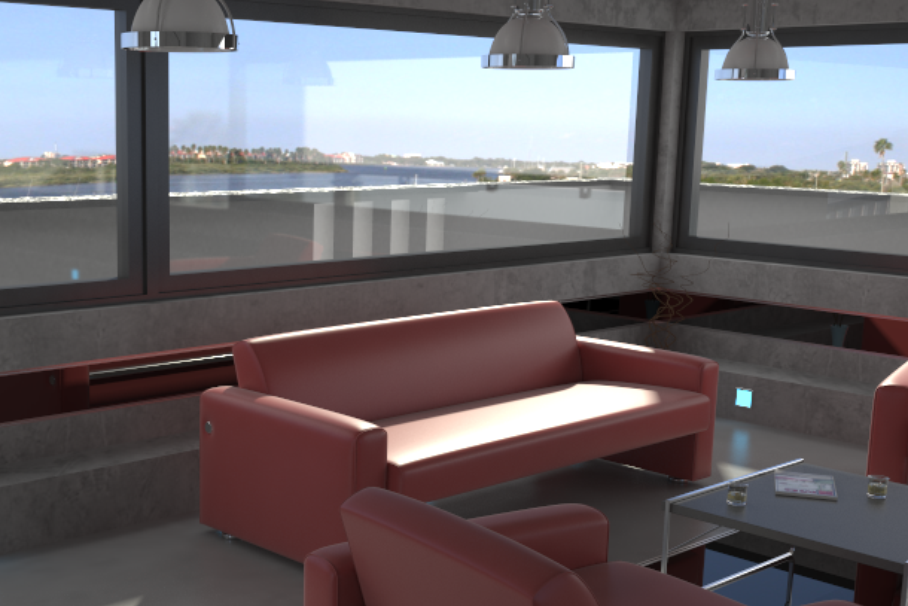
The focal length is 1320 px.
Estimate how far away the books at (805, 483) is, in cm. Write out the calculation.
Opposite edges: (774, 482), (835, 487)
Real span ≈ 24.9 cm
Apparent span = √((835 - 774)² + (487 - 482)²) = 61 px
Distance = focal length · real span / apparent span = 1320 · 24.9 / 61 = 538.8 cm
